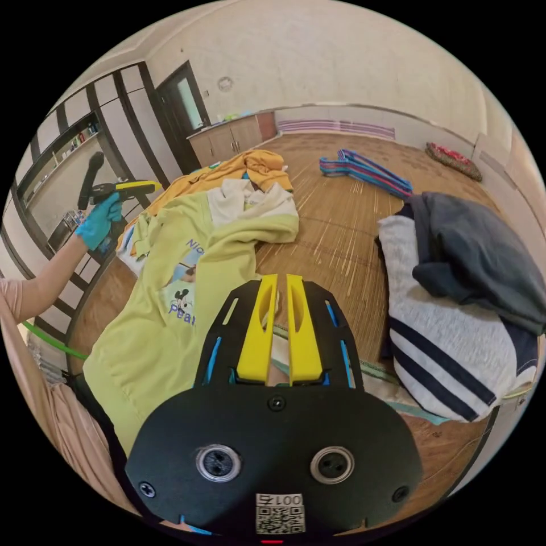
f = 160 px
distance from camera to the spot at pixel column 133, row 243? ~48.2 cm
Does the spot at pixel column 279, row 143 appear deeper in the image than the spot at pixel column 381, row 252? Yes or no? Yes
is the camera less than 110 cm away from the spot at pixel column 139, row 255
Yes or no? Yes
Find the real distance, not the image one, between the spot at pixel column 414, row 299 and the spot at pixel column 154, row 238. ~64.9 cm
